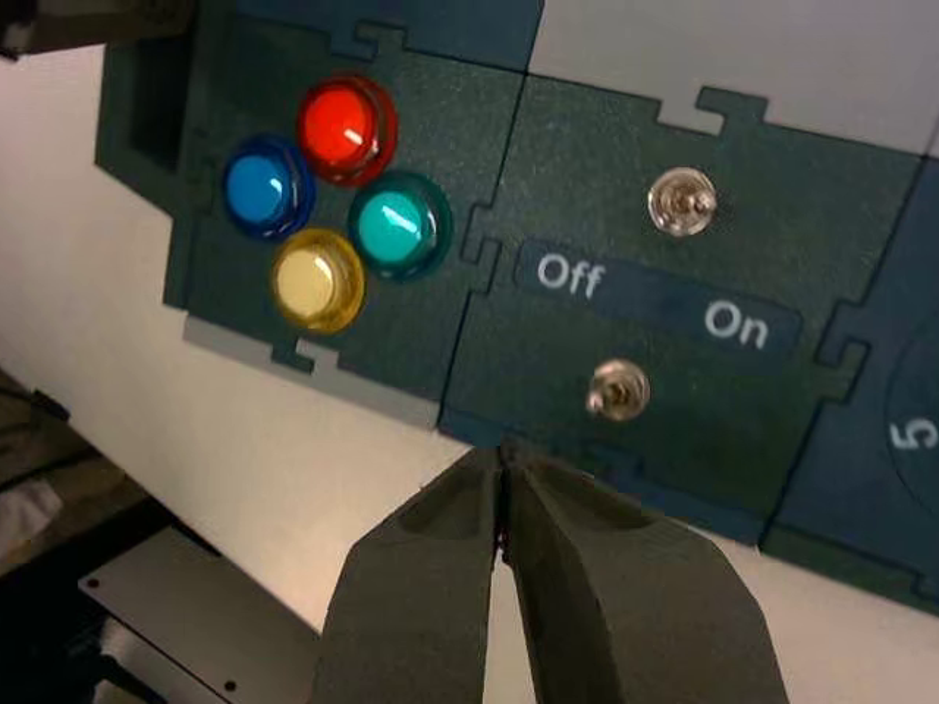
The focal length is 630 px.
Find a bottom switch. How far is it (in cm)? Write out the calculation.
Position in the image: (618, 390)
Endpoints: (610, 420), (629, 361)
Apparent span = √((629 - 610)² + (420 - 361)²) = 62 px
Actual span ≈ 1.8 cm
Distance = focal length × actual span / apparent span = 630 × 1.8 / 62 = 18.3 cm
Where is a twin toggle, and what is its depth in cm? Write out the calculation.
Position in the image: (682, 200)
Endpoints: (647, 202), (716, 202)
Apparent span = 716 - 647 = 69 px
Actual span ≈ 1.7 cm
Distance = focal length × actual span / apparent span = 630 × 1.7 / 69 = 15.5 cm
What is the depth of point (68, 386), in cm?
36.3
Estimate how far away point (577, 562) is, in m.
0.081
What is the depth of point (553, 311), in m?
0.180
